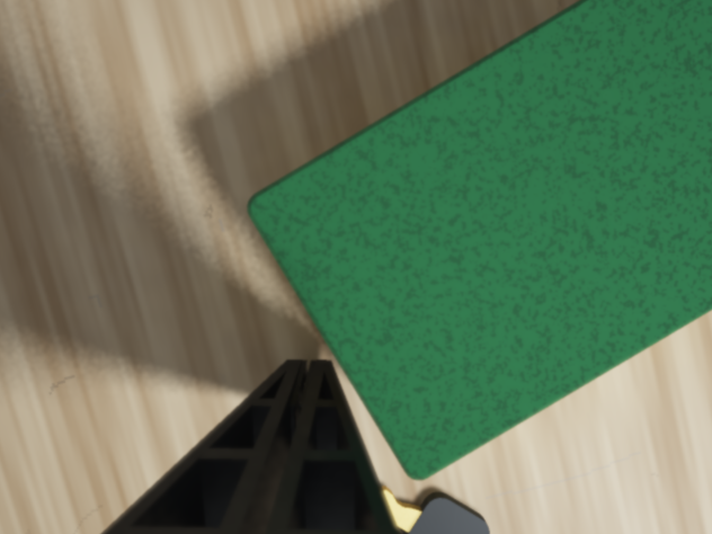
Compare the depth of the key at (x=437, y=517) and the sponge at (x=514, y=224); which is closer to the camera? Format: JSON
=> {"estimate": "sponge"}
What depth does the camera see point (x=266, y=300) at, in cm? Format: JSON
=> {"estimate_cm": 14.1}
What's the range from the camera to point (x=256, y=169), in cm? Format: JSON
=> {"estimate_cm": 13.8}
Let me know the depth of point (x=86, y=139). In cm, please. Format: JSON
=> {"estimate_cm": 13.6}
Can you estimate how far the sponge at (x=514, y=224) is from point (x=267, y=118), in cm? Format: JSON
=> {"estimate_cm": 7.3}
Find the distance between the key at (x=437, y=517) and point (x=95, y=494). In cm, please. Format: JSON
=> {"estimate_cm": 9.6}
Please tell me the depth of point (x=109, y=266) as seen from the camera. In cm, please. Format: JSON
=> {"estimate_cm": 13.9}
